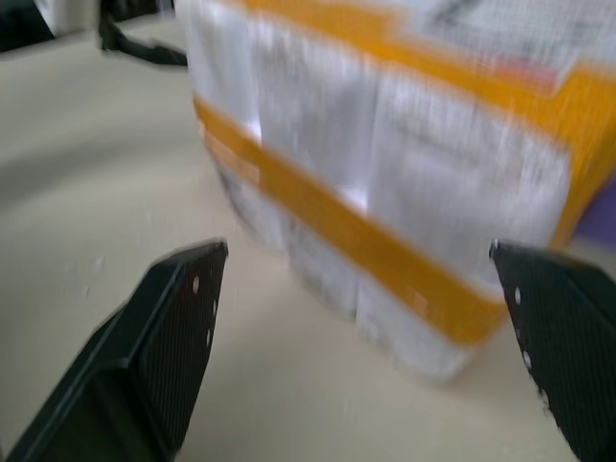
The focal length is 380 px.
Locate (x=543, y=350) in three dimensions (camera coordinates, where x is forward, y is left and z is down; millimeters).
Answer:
(78, -50, 25)

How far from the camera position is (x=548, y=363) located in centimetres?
7.6

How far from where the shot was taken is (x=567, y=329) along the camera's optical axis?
0.232 ft

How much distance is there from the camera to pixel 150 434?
6.4 cm

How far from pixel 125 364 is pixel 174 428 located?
2.0cm

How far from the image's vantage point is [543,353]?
78 mm

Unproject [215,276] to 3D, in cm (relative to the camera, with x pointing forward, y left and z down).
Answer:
(9.4, 2.2, 1.2)

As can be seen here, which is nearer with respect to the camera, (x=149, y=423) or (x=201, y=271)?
(x=149, y=423)

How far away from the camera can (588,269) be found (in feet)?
0.241

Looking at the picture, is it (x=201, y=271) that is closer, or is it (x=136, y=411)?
(x=136, y=411)

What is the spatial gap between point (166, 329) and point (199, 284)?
1.8cm

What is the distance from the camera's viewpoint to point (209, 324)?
88 mm

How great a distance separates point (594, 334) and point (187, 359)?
73 millimetres

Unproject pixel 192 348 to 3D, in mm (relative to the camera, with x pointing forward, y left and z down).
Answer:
(76, 22, 24)

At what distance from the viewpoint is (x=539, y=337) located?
79 mm

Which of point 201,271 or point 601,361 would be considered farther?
point 201,271

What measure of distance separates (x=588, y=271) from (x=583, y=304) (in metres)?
0.010

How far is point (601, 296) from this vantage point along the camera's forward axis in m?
0.066

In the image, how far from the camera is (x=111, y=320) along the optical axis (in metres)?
0.065
